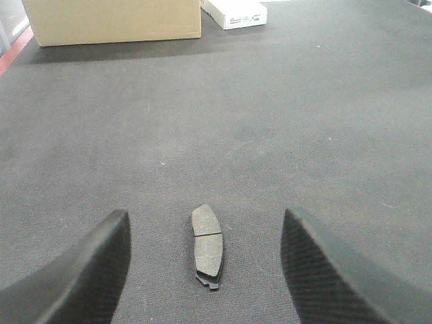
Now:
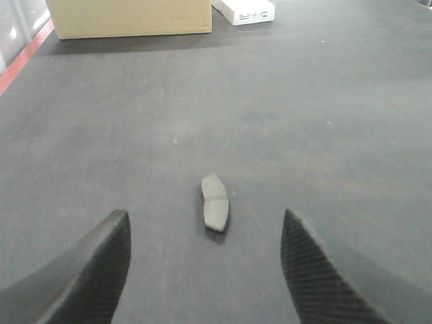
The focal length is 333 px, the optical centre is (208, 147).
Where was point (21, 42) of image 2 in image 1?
[0, 48]
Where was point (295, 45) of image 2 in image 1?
[290, 51]
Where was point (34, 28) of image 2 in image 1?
[13, 34]
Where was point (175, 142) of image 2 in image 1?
[163, 164]
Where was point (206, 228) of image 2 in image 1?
[198, 275]
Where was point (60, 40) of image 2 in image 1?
[40, 48]
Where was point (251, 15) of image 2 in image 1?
[242, 18]
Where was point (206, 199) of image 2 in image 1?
[197, 236]
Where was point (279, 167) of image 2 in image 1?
[277, 193]
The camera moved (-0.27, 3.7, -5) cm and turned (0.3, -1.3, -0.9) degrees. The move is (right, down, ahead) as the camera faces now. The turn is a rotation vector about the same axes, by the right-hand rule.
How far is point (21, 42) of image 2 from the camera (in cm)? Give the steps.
Match in image 1: (0, 48)
Lens distortion: small
Corrected for the turn = (0, 48) rotated by (-0.3, 1.3, 0.9) degrees = (12, 48)
Parallax in x = 12 - 21 = -9 px, too small to triangulate
Depth by eye ≈ 100.6 cm
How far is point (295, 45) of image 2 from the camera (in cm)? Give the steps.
Match in image 1: (290, 51)
Lens distortion: small
Corrected for the turn = (290, 51) rotated by (-0.3, 1.3, 0.9) degrees = (299, 54)
Parallax in y = 54 - 45 = 9 px, too small to triangulate
Depth by eye ≈ 90.2 cm
